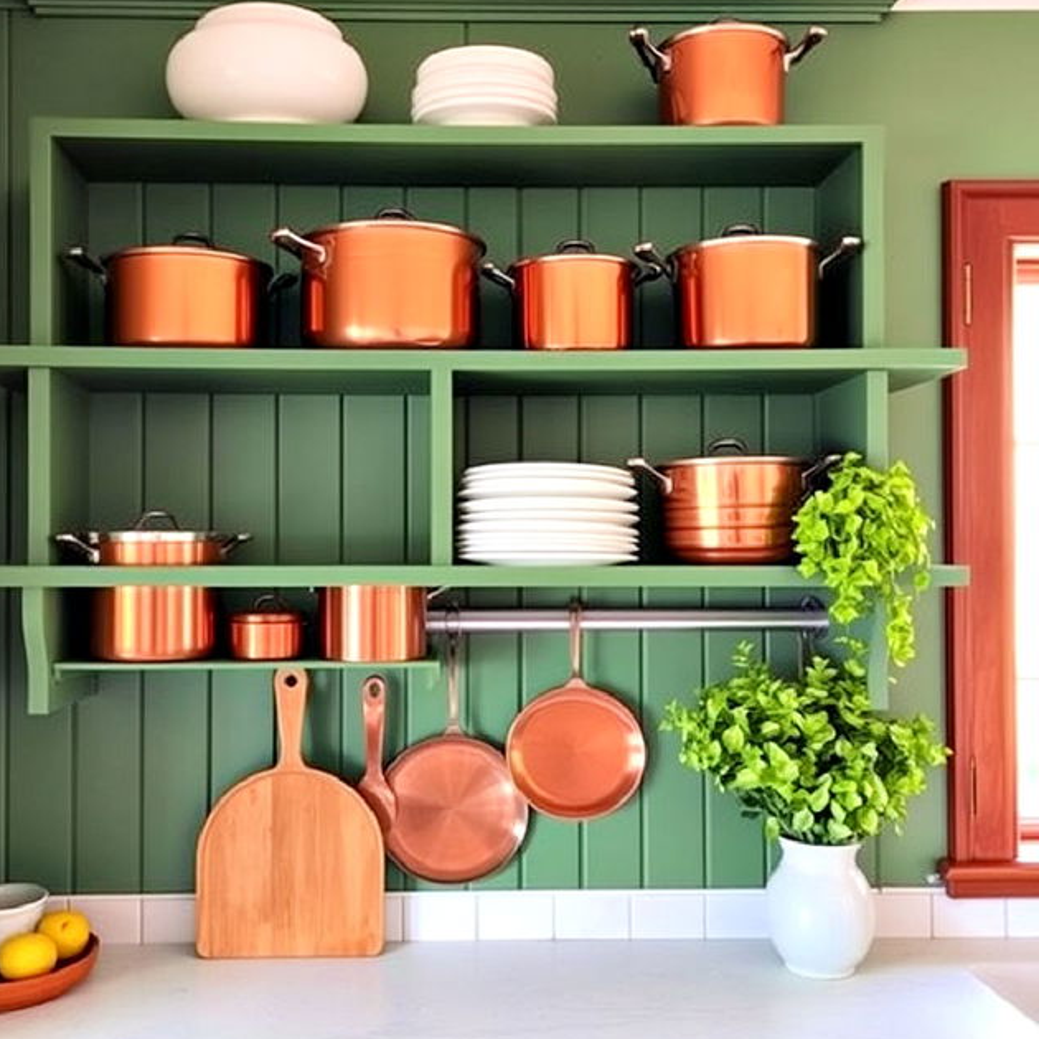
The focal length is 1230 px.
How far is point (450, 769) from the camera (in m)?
1.862
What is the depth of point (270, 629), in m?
1.680
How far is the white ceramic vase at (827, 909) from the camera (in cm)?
169.5
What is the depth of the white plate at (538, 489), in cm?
163.3
